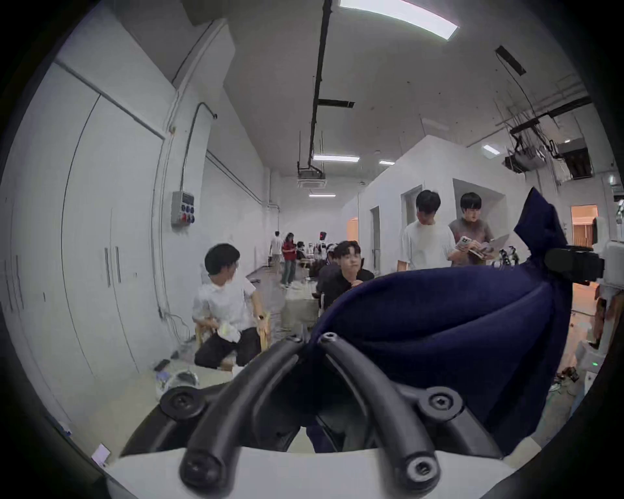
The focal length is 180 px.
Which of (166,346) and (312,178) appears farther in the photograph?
(312,178)

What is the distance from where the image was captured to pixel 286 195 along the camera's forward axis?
848.6 cm

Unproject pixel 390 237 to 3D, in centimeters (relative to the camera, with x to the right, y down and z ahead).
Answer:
(189.8, -30.3, 419.7)

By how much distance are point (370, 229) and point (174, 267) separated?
5.346m

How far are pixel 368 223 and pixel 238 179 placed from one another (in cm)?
455.9

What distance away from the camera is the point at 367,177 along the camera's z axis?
874.6 cm

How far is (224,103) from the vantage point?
3.659m

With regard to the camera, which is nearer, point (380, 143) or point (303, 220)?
point (380, 143)

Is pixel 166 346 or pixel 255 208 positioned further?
pixel 255 208

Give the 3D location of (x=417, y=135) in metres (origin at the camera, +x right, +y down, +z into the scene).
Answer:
(4.029, -4.398, 5.435)

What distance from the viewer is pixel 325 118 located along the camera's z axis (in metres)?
5.239

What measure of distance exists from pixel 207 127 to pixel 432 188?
12.151ft

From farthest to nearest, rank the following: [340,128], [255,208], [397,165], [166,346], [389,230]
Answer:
[255,208]
[340,128]
[389,230]
[397,165]
[166,346]

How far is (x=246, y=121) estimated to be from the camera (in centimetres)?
511.5

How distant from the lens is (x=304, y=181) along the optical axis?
6075 mm

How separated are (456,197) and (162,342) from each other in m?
4.738

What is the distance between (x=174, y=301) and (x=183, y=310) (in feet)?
0.668

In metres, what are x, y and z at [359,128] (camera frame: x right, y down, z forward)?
(1.764, -4.502, 5.720)

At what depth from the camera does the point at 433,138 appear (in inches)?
91.72

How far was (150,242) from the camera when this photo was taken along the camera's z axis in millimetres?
1320

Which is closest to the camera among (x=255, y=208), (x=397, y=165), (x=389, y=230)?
(x=397, y=165)

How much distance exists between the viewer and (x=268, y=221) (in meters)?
8.544

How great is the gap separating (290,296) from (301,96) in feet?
17.073
